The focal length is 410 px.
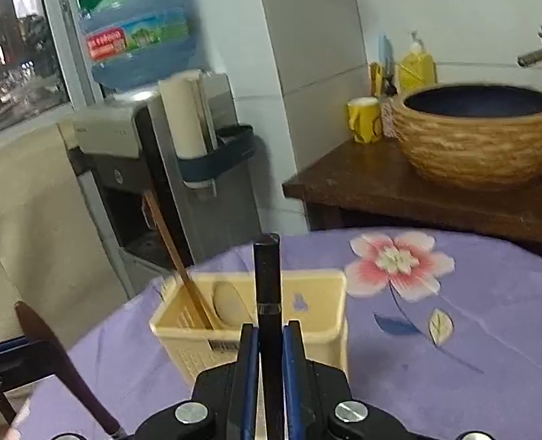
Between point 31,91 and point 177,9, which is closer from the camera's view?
point 177,9

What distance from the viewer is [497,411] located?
309mm

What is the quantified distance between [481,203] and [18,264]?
1.10 metres

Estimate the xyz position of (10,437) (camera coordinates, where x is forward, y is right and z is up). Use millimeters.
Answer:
(381, -329, -270)

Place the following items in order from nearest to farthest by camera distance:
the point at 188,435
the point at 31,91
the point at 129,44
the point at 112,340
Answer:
the point at 188,435 < the point at 112,340 < the point at 129,44 < the point at 31,91

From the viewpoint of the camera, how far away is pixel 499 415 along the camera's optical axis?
305 millimetres

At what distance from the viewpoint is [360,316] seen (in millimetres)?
480

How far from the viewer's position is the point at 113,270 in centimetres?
117.4

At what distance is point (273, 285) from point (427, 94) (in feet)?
2.98

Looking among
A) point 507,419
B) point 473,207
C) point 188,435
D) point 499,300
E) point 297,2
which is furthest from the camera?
point 297,2

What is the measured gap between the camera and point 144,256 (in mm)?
1089

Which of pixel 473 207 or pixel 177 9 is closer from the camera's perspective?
pixel 473 207

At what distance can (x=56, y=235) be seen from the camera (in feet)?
3.35

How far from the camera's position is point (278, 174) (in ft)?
3.33

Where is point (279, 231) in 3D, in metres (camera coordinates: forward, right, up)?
(1.125, 0.023, -0.033)

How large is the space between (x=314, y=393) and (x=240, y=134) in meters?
0.85

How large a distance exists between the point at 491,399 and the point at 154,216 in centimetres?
35.8

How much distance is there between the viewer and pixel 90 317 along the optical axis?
3.722ft

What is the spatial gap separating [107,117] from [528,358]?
2.928 feet

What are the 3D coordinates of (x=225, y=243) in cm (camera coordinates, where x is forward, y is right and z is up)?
(106.2, -11.9, -6.1)

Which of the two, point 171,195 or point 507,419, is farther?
point 171,195

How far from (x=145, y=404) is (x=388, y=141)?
866mm

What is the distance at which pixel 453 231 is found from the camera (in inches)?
27.23
